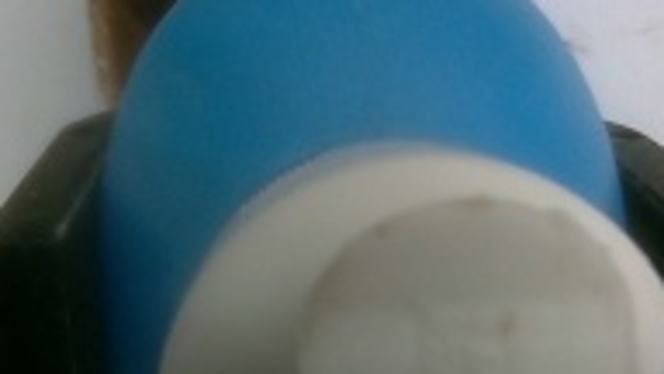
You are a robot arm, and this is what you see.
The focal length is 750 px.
### If I'm looking through this camera, how far away is pixel column 292, row 112? Reply in plain English.
I'd estimate 0.076 meters.

### Now find how far pixel column 478, row 257 is from pixel column 610, row 1. Reply in plain English.
0.345 meters

### Please determine how far apart pixel column 292, row 112 and pixel column 5, row 164 are. Reply in plain English.
My estimate is 0.341 meters.

### Camera-to-pixel column 32, row 313 range? Reply in plain English.
0.075 meters.

